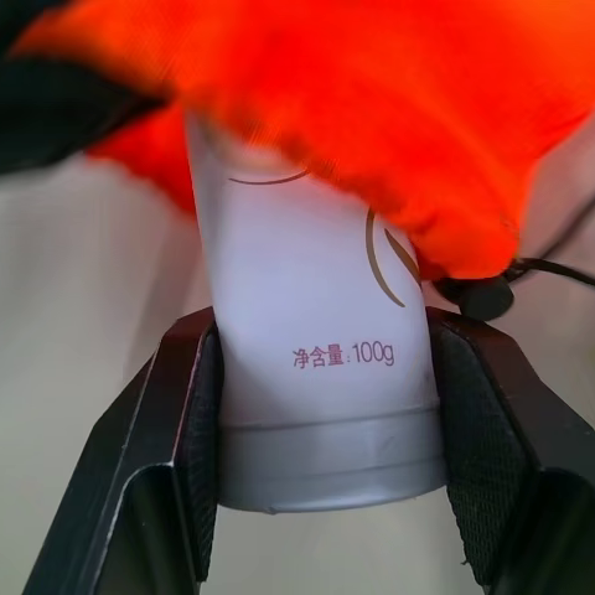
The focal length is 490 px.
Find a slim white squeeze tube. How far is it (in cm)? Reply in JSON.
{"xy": [329, 409], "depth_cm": 7.4}
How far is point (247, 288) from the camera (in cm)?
8.1
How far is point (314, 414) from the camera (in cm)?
7.4
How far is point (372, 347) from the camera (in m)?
0.077
